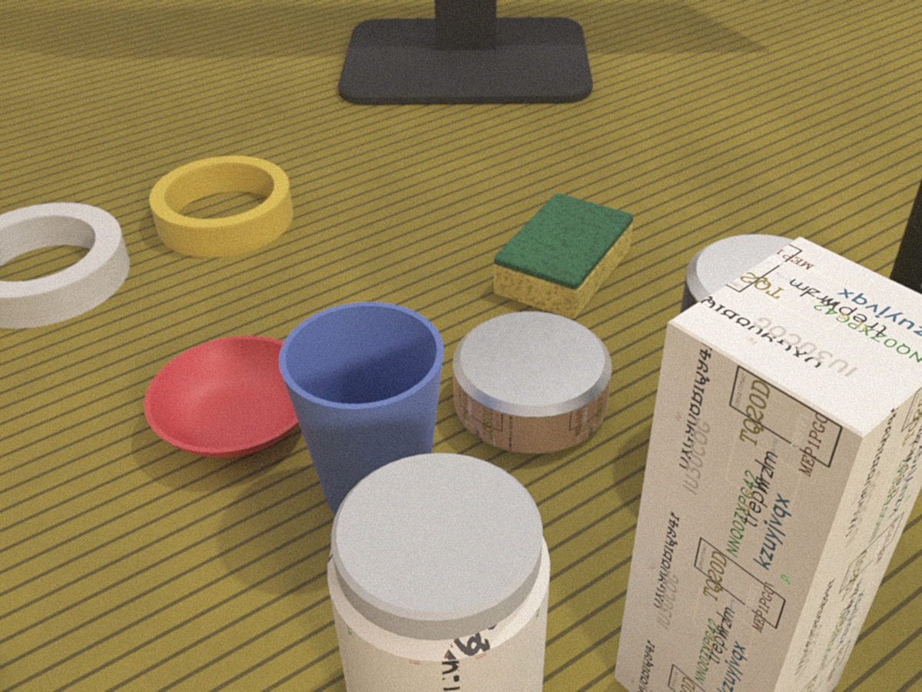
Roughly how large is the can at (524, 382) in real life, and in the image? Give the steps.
True size ~ 8.1 cm
Opposite edges: (453, 382), (609, 382)
Apparent size = 609 - 453 = 156 px
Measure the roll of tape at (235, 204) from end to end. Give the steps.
True size ~ 9.2 cm
Opposite edges: (154, 217), (290, 196)
Apparent size = sqrt((290 - 154)**2 + (217 - 196)**2) = 138 px
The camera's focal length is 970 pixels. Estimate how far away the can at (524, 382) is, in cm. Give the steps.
Depth = focal length * true size / apparent size = 970 * 8.1 / 156 = 50.4 cm
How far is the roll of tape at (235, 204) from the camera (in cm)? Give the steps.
Depth = focal length * true size / apparent size = 970 * 9.2 / 138 = 64.7 cm
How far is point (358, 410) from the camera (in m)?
0.408
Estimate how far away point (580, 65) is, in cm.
85.5
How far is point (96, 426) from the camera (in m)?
0.533
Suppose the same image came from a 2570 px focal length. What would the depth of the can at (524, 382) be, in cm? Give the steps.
Depth = focal length * true size / apparent size = 2570 * 8.1 / 156 = 133.4 cm
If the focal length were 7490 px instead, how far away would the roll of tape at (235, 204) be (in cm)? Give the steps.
Depth = focal length * true size / apparent size = 7490 * 9.2 / 138 = 499.3 cm
